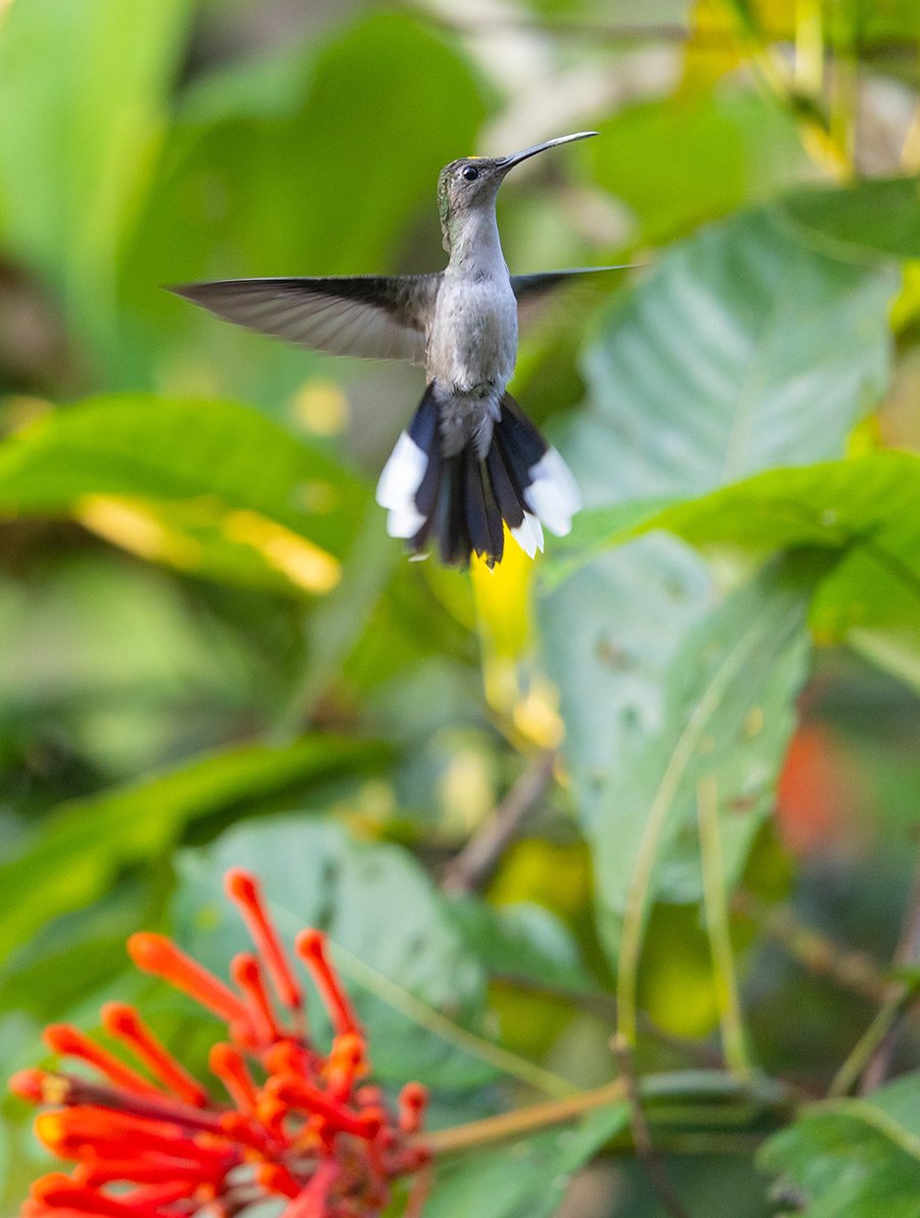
> The thin branch at column 608, row 1098 and the spot at column 466, row 295: which of them is farther from the lens?
the thin branch at column 608, row 1098
> The spot at column 454, row 809 and the spot at column 836, row 517: which of them is farther from the lens?
the spot at column 454, row 809
> what's the real distance the hovering hummingbird at column 461, row 362 to the thin branch at column 608, row 1098
Round it.
Roughly 22 cm in a straight line.
> The hovering hummingbird at column 461, row 362 is how far from the camera? Round it.
I'd estimate 49 cm.
> Range to the spot at column 813, row 511? Round it.
Approximately 51 cm.
